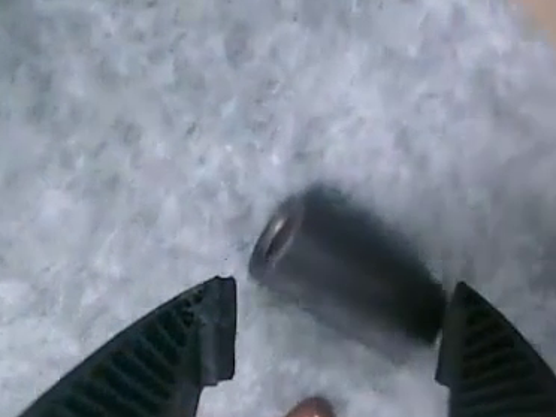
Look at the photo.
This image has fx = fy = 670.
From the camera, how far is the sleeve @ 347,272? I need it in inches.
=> 4.6in
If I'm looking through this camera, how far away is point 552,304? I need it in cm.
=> 13.9cm
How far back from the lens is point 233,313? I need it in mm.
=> 121mm
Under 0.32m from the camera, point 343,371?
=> yes
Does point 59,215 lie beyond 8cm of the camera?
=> yes
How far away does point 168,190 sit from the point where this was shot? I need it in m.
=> 0.128m
